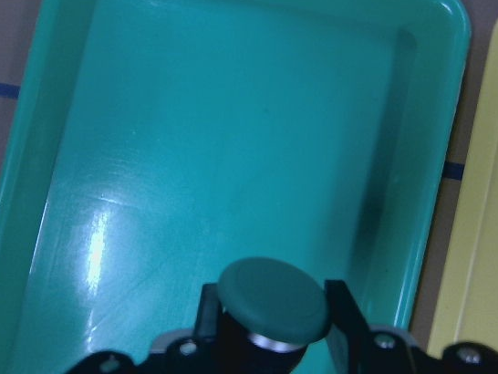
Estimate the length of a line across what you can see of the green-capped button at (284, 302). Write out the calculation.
Real size ≈ 3.7 cm
Endpoints: (219, 279), (328, 319)
Size in the image = sqrt((328 - 219)^2 + (319 - 279)^2) = 116 px
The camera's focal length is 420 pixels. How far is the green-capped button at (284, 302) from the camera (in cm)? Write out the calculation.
Distance = focal length * real size / size in the image = 420 * 3.7 / 116 = 13.4 cm
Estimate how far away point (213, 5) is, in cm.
27.4
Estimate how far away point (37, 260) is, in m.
0.274
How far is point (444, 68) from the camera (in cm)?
23.9
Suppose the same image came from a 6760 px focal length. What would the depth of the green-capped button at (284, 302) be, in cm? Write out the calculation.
Distance = focal length * real size / size in the image = 6760 * 3.7 / 116 = 215.6 cm
